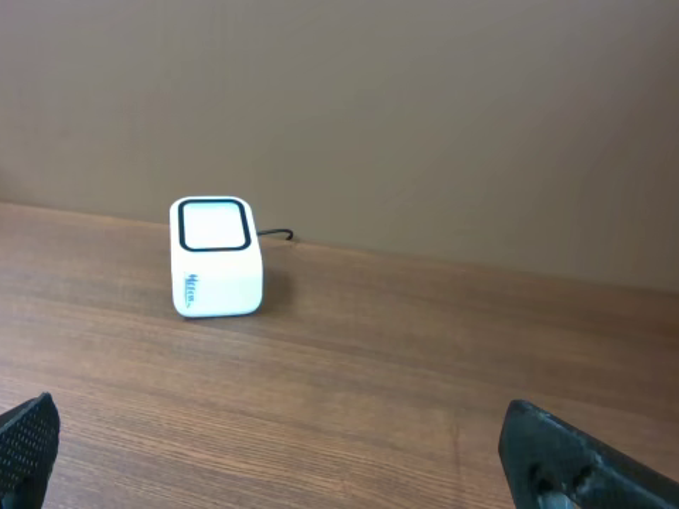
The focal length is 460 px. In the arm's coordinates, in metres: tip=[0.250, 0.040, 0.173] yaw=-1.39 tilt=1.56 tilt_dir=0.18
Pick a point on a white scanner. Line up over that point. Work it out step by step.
White scanner: at (217, 256)
Going straight down, the gripper lands: below the image
Offset right in the image ≈ -0.057 m
Offset up in the image ≈ 0.333 m
Image right, in the arm's axes = (cos(yaw), sin(yaw)) = (cos(-1.39), sin(-1.39)) = (0.180, -0.984)
Image up, in the arm's axes = (-sin(yaw), cos(yaw)) = (0.984, 0.180)
Move = offset right × image right + offset up × image up = -0.057 × (0.180, -0.984) + 0.333 × (0.984, 0.180) = (0.317, 0.116) m
Goal = tip + move = (0.250, 0.040) + (0.317, 0.116) = (0.567, 0.156) m
Distance to move = √(0.317² + 0.116²) = 0.338 m
Already lined up (within 0.02 m)? 0.338 ≥ 0.02, so no
